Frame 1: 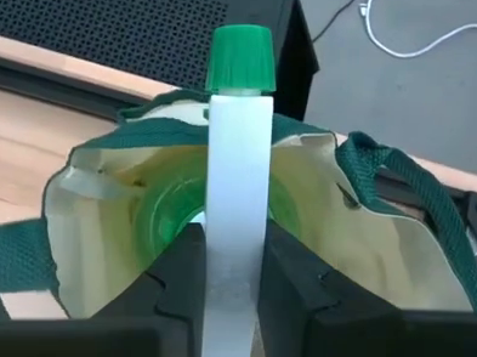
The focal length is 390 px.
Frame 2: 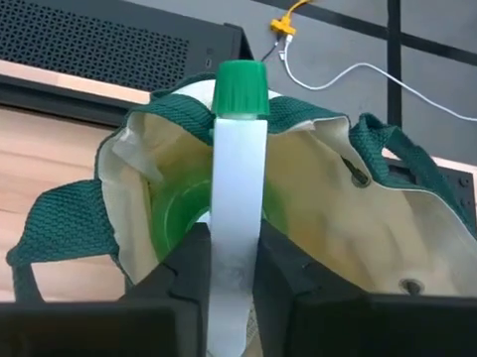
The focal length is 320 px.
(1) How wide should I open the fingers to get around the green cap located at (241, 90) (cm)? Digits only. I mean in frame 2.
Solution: 1.5
